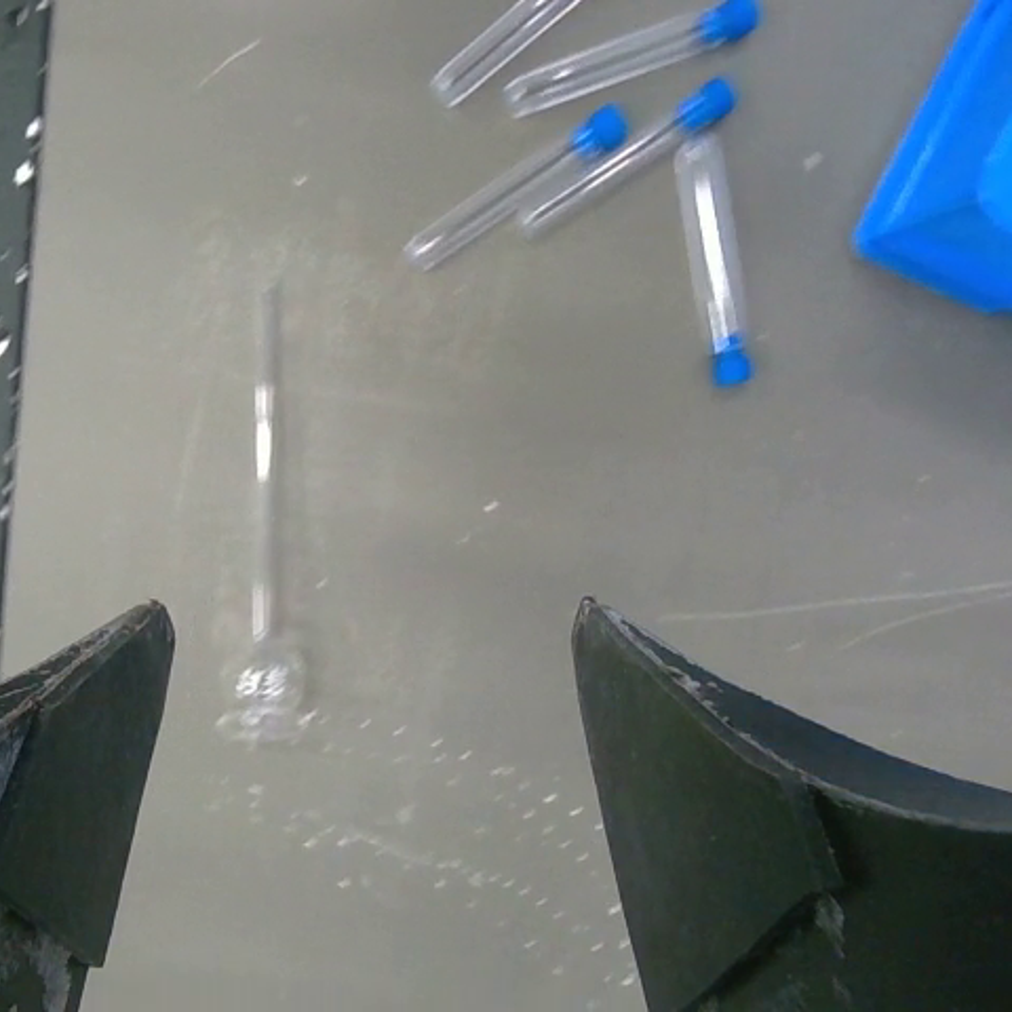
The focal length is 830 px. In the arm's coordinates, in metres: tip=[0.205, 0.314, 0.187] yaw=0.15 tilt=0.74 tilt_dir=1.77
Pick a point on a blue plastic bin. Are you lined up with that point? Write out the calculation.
Blue plastic bin: at (962, 220)
Spot straight below the gripper: (399, 507)
Offset right in the image: about 0.165 m
Offset up in the image: about 0.093 m
Image right, in the arm's axes = (cos(yaw), sin(yaw)) = (cos(0.15), sin(0.15)) = (0.989, 0.149)
Image up, in the arm's axes = (-sin(yaw), cos(yaw)) = (-0.149, 0.989)
Move = offset right * image right + offset up * image up = 0.165 * (0.989, 0.149) + 0.093 * (-0.149, 0.989) = (0.149, 0.117) m
Goal = tip + move = (0.205, 0.314) + (0.149, 0.117) = (0.354, 0.431) m
Distance to move = sqrt(0.149^2 + 0.117^2) = 0.189 m
Lined up (within 0.02 m)? 0.189 >= 0.02, so no
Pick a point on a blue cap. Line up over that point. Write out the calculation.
Blue cap: at (599, 135)
Spot straight below the gripper: (399, 507)
Offset right in the image: about 0.071 m
Offset up in the image: about 0.134 m
Image right, in the arm's axes = (cos(yaw), sin(yaw)) = (cos(0.15), sin(0.15)) = (0.989, 0.149)
Image up, in the arm's axes = (-sin(yaw), cos(yaw)) = (-0.149, 0.989)
Move = offset right * image right + offset up * image up = 0.071 * (0.989, 0.149) + 0.134 * (-0.149, 0.989) = (0.050, 0.143) m
Goal = tip + move = (0.205, 0.314) + (0.050, 0.143) = (0.255, 0.457) m
Distance to move = sqrt(0.050^2 + 0.143^2) = 0.151 m
Lined up to begin with (within 0.02 m)? 0.151 >= 0.02, so no
